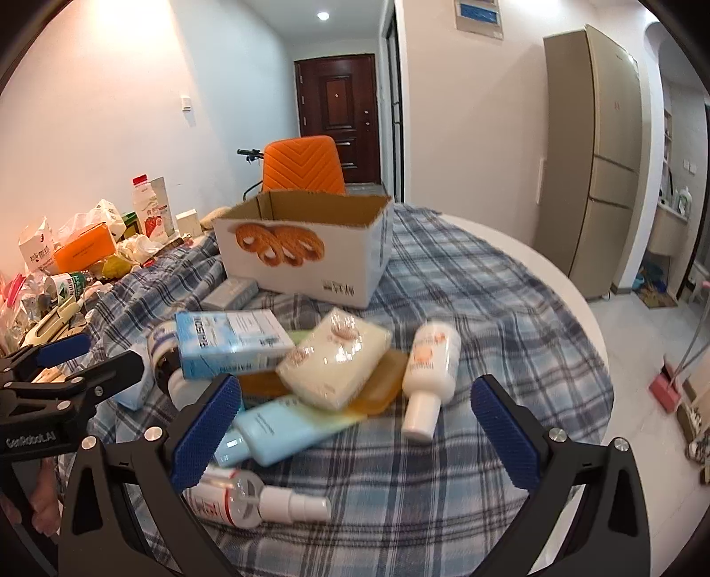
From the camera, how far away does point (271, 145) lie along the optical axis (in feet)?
3.672

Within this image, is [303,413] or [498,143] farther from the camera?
[498,143]

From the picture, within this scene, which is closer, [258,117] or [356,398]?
[356,398]

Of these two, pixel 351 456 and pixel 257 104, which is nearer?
pixel 351 456

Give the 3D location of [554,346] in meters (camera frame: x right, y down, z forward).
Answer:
(0.205, 0.051, 0.221)

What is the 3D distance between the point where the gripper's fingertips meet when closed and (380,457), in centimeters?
7.7

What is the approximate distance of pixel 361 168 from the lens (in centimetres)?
396.2

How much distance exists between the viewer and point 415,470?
146mm

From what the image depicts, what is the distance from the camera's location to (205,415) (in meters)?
0.074

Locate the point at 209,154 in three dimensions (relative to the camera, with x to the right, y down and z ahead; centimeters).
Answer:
(-92.8, -91.0, 139.7)

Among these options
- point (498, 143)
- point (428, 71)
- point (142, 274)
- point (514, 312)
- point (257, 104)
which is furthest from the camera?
point (257, 104)

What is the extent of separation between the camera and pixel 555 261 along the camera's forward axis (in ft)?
4.690

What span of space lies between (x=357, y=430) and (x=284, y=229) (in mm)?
206

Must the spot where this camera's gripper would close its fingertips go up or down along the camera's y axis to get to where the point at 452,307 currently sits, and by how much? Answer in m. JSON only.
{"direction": "up", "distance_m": 0.025}

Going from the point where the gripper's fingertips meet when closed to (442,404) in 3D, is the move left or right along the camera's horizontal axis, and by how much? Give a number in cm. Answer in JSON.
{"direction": "right", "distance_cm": 6.2}

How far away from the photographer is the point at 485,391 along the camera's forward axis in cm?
9.1

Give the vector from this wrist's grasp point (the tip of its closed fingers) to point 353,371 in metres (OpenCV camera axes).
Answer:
(-0.001, 0.014, 0.052)

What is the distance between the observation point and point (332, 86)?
3.177 meters

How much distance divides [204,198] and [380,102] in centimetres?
301.6

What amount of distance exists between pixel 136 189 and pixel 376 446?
0.714 metres

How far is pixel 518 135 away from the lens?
1272mm

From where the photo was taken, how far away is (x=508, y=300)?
0.290 meters

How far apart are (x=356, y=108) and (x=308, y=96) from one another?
759mm

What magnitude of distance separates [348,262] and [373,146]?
163.76 inches

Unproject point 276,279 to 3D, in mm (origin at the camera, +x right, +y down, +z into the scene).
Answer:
(-94, -20, 321)

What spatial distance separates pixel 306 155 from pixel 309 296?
3.594 feet

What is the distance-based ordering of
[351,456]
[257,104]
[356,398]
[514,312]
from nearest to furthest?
1. [351,456]
2. [356,398]
3. [514,312]
4. [257,104]
